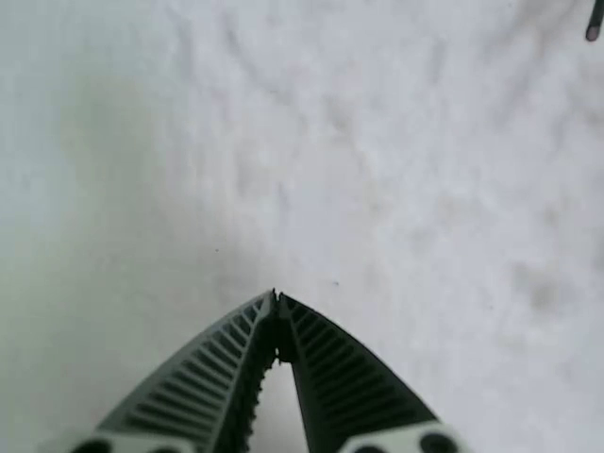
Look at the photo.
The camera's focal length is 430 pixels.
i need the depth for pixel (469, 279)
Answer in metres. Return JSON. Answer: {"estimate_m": 0.147}
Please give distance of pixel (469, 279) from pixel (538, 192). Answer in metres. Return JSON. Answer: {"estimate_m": 0.036}
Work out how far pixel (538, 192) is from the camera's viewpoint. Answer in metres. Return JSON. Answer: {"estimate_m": 0.141}
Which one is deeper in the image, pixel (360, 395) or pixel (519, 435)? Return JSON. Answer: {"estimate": "pixel (519, 435)"}
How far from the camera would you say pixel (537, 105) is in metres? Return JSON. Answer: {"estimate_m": 0.141}
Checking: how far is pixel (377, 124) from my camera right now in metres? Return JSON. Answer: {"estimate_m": 0.155}
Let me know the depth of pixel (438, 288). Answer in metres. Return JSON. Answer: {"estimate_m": 0.149}
